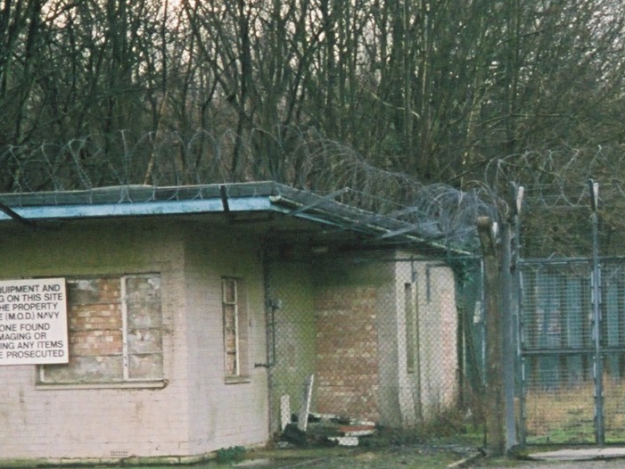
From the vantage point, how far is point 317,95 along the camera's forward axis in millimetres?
33396

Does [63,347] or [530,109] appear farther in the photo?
[530,109]

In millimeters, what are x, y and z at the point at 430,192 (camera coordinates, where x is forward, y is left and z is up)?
(24060, -1784, 637)

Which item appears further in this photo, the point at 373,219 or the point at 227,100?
the point at 227,100

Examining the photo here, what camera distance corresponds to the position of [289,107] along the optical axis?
113 ft

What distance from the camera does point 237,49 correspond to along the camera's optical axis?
3553 cm

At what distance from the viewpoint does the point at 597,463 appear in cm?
1861

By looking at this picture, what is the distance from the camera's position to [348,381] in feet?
79.7

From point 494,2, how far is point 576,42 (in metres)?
3.11

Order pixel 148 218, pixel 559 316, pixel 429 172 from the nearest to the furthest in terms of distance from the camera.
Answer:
pixel 148 218, pixel 559 316, pixel 429 172

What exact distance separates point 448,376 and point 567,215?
8936mm

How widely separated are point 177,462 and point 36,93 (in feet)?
59.2

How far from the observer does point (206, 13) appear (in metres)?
35.4

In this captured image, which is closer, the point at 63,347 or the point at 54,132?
the point at 63,347

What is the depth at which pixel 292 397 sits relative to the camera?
934 inches

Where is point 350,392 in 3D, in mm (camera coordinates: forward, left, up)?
(24223, -588, -2424)

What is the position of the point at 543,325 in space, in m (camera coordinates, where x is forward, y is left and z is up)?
(21.63, -3.16, -1.25)

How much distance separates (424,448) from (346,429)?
1.98m

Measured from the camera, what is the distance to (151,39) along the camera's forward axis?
35741mm

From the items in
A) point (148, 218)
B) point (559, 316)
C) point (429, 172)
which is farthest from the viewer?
point (429, 172)

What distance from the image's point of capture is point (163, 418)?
19963 mm

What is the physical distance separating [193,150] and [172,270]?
15.6 m

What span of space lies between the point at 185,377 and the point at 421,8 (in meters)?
13.7
